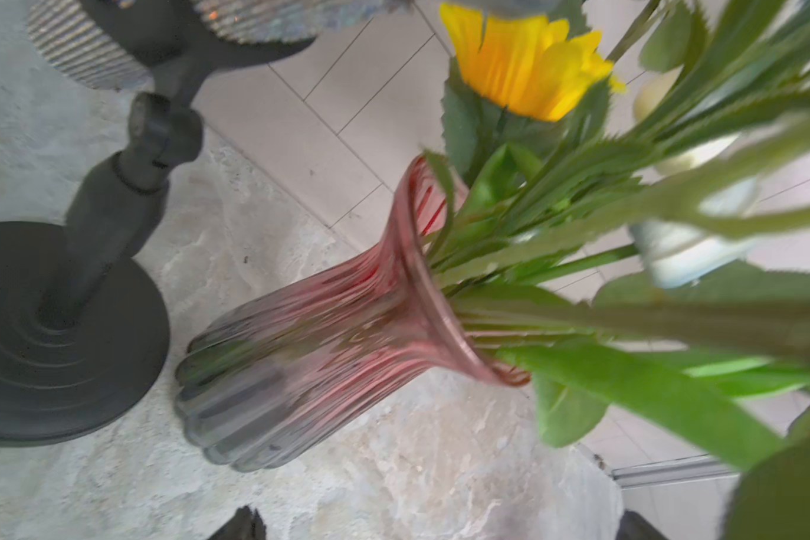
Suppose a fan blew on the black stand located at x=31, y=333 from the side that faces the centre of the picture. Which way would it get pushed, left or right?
left
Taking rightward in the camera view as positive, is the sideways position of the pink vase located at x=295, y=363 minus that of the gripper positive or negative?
negative
